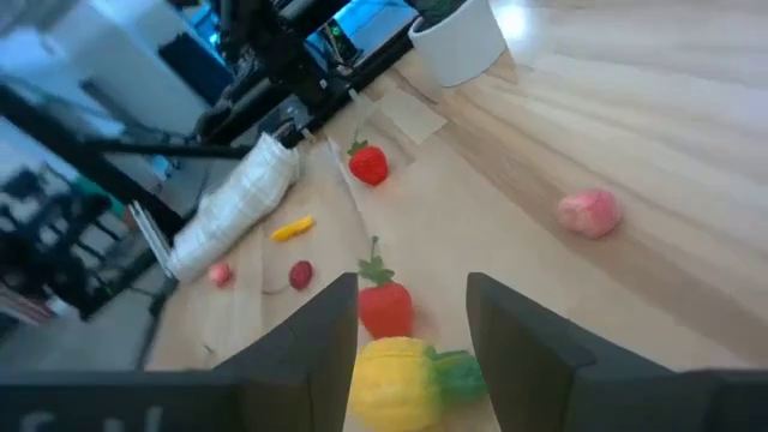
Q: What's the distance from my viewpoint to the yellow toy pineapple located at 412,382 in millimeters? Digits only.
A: 195
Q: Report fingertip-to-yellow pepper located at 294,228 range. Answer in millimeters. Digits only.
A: 375
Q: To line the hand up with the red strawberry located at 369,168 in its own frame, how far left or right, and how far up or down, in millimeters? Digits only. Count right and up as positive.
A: -23, -43
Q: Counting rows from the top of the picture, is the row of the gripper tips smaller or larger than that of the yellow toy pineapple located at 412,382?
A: smaller
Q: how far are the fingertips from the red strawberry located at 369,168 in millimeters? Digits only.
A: 322
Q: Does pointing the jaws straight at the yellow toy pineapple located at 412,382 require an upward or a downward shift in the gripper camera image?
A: down
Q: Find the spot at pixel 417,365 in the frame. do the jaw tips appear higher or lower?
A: higher
